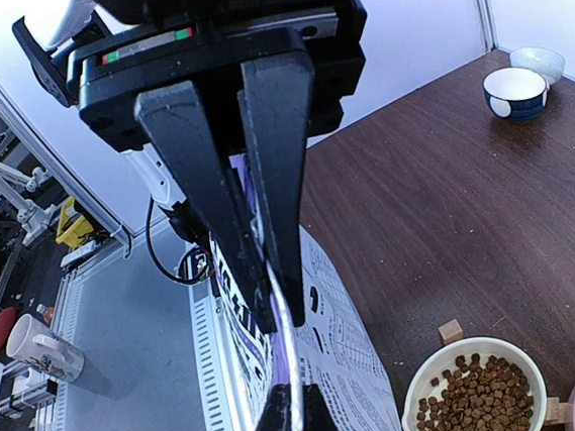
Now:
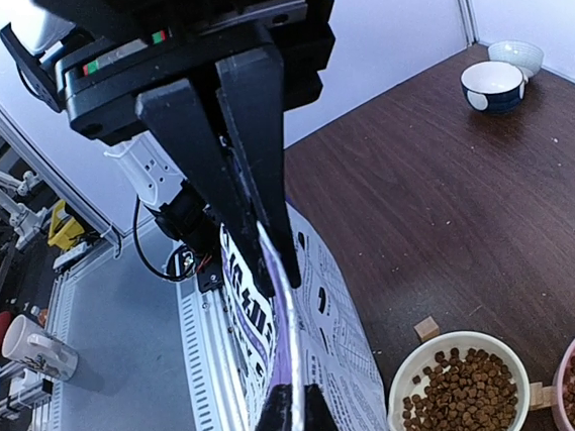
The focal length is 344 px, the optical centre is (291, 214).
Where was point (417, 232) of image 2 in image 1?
[440, 240]
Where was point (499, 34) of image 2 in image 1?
[520, 41]
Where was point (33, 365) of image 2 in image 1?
[38, 366]
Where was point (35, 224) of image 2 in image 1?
[43, 221]
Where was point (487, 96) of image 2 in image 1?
[510, 103]
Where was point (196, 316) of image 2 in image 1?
[209, 321]
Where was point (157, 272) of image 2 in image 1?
[168, 274]
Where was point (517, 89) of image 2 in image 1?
[540, 96]
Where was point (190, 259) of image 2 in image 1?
[203, 262]
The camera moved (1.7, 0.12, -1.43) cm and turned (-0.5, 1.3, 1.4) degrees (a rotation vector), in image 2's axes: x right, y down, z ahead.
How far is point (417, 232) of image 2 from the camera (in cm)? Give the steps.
Same point in image 1: (440, 240)
Lens distortion: too large to triangulate
Estimated depth ≈ 43.5 cm
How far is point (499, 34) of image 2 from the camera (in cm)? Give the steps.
Same point in image 1: (520, 41)
Lens distortion: too large to triangulate
Estimated depth ≈ 62.5 cm
